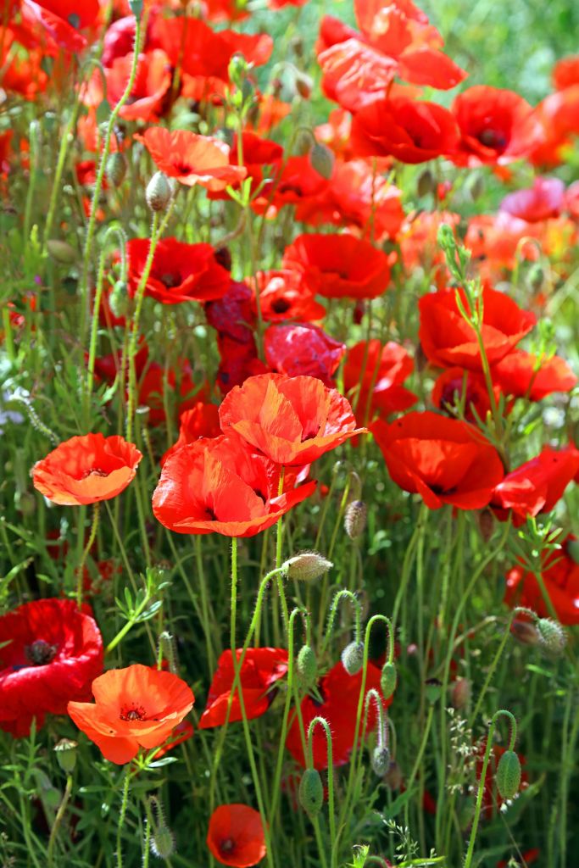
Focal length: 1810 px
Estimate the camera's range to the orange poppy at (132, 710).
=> 85.7 centimeters
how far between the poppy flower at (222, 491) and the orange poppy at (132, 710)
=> 11.7 centimeters
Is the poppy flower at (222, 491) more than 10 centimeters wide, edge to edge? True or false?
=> false
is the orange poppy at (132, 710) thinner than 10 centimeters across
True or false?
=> true
